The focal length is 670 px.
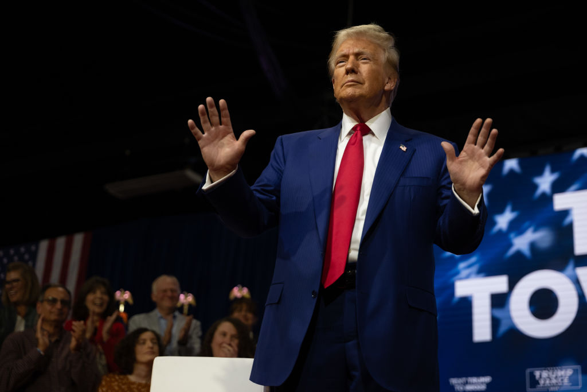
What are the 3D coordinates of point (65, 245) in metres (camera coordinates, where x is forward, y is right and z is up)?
(7.27, -2.46, -0.54)

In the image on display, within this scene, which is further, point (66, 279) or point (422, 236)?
point (66, 279)

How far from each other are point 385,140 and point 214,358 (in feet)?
2.48

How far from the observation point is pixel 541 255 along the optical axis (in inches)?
151

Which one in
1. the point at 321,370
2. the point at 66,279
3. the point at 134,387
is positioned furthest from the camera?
the point at 66,279

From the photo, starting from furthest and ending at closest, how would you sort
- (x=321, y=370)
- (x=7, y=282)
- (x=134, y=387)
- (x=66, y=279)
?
(x=66, y=279) → (x=7, y=282) → (x=134, y=387) → (x=321, y=370)

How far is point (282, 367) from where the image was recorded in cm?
139

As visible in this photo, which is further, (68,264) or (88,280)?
(68,264)

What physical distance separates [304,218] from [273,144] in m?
4.41

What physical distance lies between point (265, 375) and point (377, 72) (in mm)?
815

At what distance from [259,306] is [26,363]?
2.76m

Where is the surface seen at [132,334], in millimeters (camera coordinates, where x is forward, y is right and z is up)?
(3932, -941, -809)

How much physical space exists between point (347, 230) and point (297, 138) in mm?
382

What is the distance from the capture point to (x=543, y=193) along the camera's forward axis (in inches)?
156

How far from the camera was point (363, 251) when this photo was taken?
1431 mm

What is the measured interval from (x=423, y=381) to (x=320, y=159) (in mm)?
572

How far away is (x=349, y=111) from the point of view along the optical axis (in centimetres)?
173

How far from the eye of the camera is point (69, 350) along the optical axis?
3.77m

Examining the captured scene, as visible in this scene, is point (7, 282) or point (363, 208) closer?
point (363, 208)

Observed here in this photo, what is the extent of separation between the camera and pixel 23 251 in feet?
24.2

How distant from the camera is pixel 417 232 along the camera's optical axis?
1493 millimetres

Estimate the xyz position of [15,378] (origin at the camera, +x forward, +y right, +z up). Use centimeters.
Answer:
(350, -145, -95)

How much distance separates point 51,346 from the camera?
3.69m
